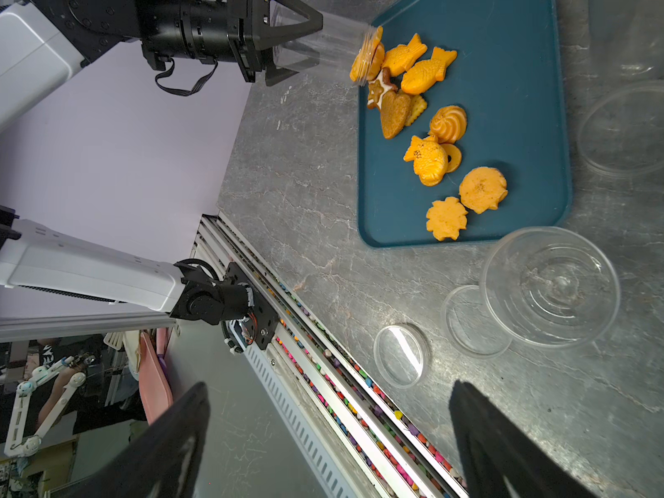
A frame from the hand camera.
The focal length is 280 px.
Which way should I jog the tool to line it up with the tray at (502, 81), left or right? right
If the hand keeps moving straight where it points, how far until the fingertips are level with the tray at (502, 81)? approx. 26.0 centimetres
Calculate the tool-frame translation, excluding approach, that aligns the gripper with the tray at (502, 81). right 17.3 centimetres and up 9.7 centimetres
